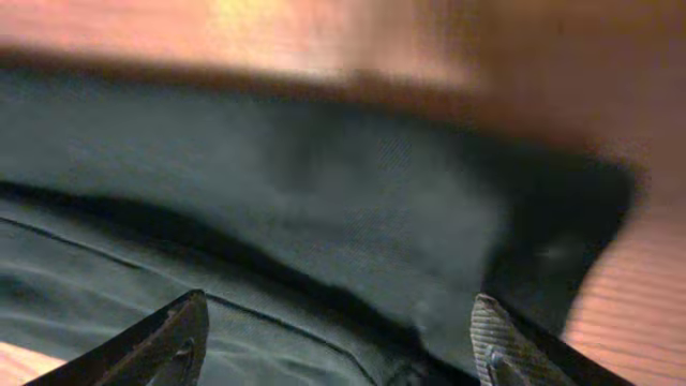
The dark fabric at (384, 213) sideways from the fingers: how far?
1.5 centimetres right

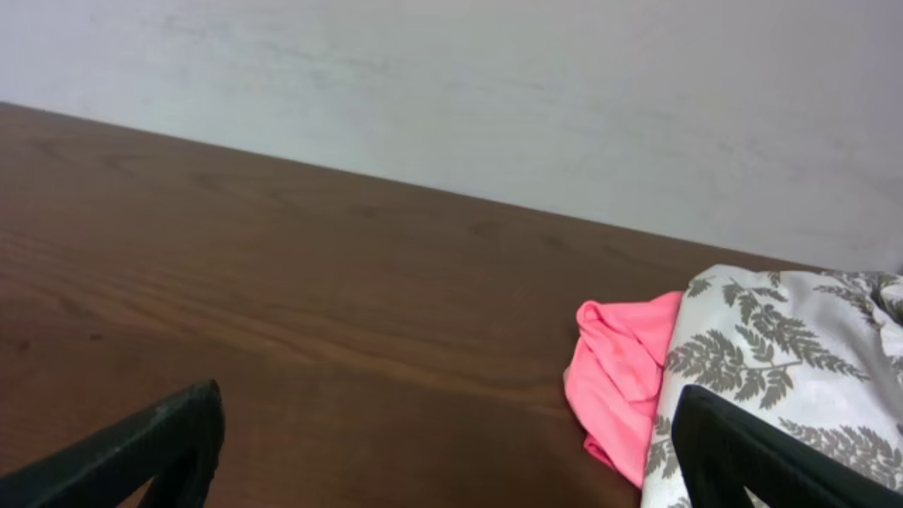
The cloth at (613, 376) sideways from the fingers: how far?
11.4 centimetres right

